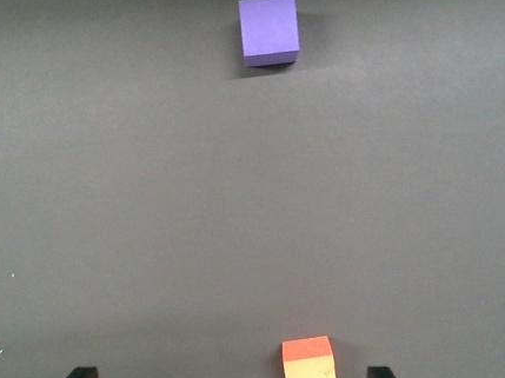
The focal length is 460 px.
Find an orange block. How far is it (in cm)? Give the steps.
Location: (306, 358)
Endpoints: (285, 376), (334, 369)
Size in the image = √((334 − 285)² + (376 − 369)²) = 49 px
True size ≈ 6.0 cm
Depth = focal length × true size / size in the image = 460 × 6.0 / 49 = 56.3 cm
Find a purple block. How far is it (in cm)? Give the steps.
Location: (270, 17)
Endpoints: (241, 33), (297, 27)
Size in the image = √((297 − 241)² + (33 − 27)²) = 56 px
True size ≈ 6.1 cm
Depth = focal length × true size / size in the image = 460 × 6.1 / 56 = 50.1 cm
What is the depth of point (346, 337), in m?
0.602
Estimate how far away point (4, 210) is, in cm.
59.5
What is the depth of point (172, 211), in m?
0.587
